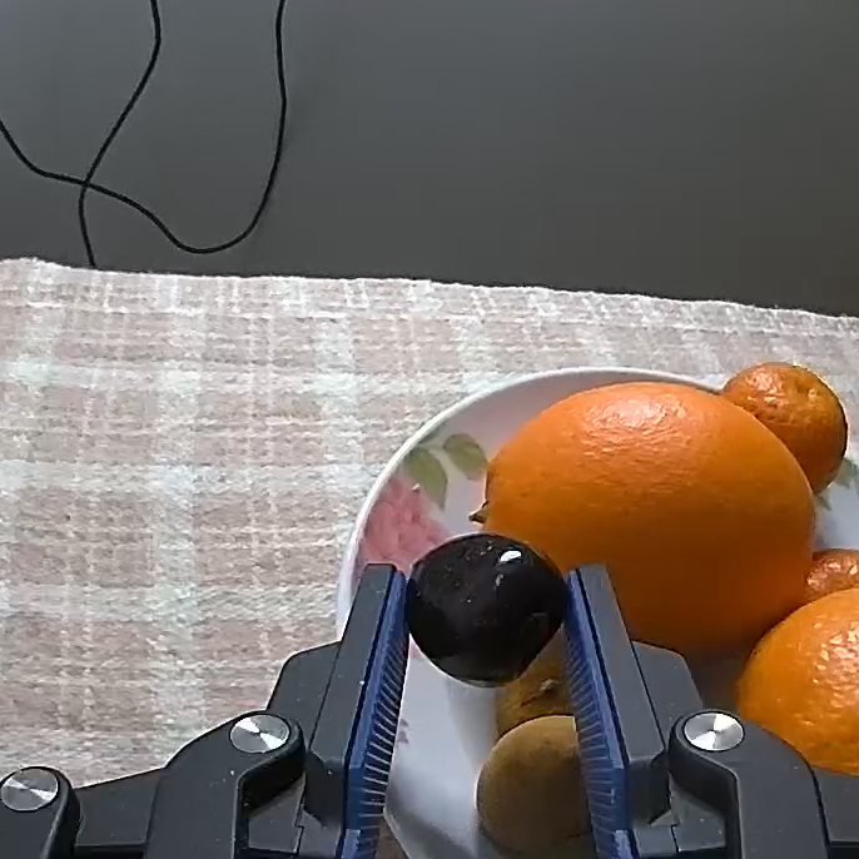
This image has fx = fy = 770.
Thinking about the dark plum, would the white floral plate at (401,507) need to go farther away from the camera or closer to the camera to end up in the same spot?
closer
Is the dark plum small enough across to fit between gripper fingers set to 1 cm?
No
